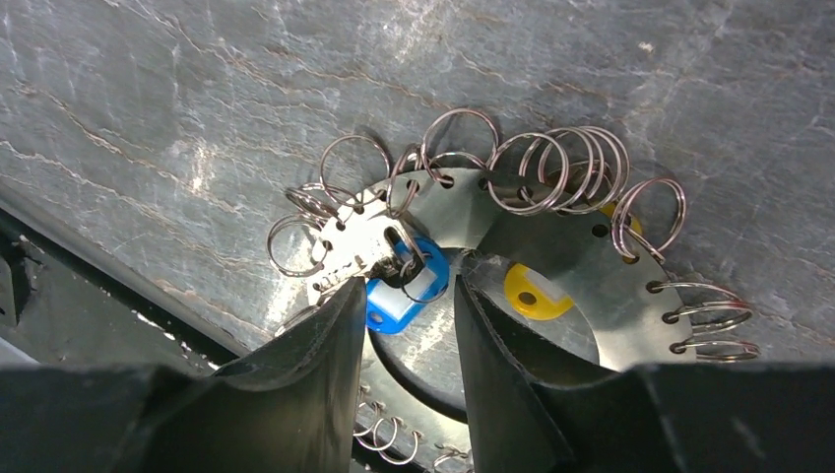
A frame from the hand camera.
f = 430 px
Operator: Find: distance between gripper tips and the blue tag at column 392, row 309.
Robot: 13 millimetres from the fingertips.
